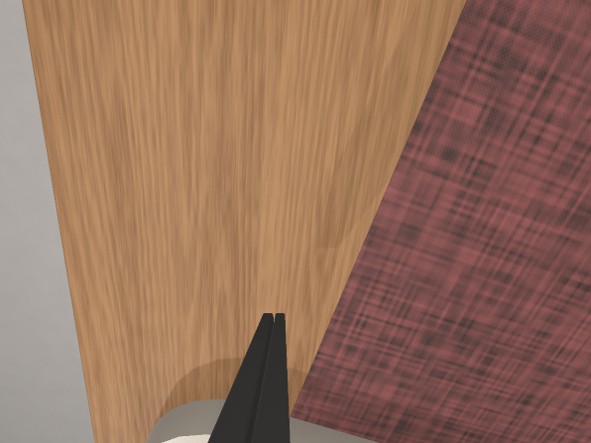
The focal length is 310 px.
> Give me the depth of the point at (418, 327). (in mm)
I'd say 120 millimeters.
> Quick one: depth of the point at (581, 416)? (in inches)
5.2 inches.
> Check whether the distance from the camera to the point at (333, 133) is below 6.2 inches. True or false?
True
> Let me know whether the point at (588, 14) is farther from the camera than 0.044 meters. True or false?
True
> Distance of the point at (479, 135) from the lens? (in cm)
Maybe 10.0 centimeters.
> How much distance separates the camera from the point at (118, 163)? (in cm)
About 10.7 centimeters from the camera.
